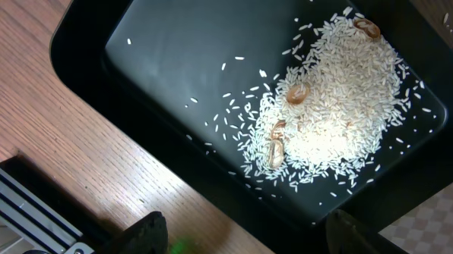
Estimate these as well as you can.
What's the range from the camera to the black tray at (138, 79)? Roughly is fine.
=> 0.21 metres
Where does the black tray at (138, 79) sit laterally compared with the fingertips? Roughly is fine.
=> 0.09 metres left
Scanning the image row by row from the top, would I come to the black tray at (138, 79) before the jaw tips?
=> yes
